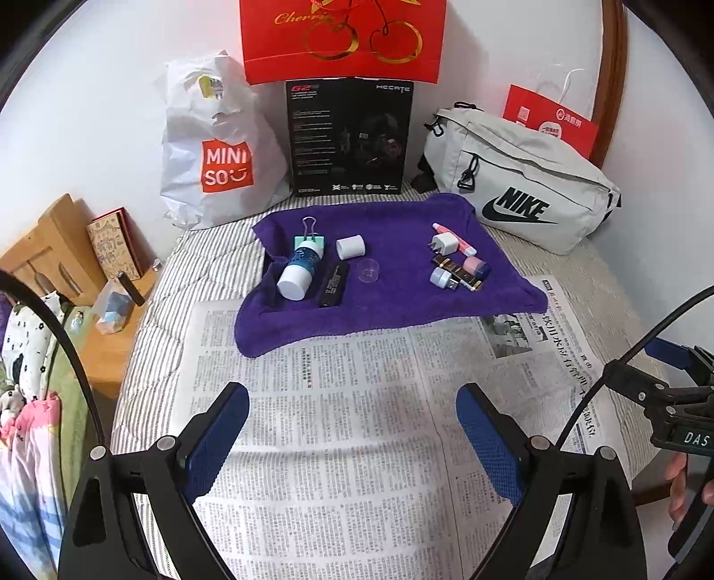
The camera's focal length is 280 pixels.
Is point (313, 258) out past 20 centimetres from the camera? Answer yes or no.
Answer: Yes
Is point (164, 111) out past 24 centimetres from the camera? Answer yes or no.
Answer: Yes
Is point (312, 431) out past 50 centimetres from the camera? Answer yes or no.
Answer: No
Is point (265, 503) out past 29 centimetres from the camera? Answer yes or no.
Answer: No
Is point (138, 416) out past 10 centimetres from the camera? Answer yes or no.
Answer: Yes
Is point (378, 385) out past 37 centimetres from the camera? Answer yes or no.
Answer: No
